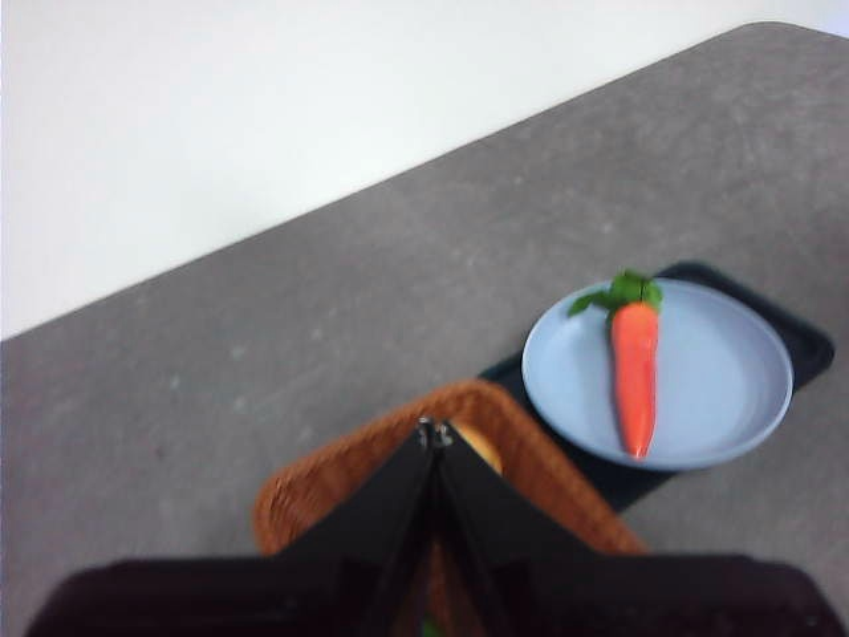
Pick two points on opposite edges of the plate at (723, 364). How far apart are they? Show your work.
True size ≈ 20.4 cm
Edges: (523, 374), (791, 374)
Apparent size = 791 - 523 = 268 px
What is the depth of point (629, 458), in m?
0.444
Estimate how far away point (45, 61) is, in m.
0.563
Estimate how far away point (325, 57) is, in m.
0.689
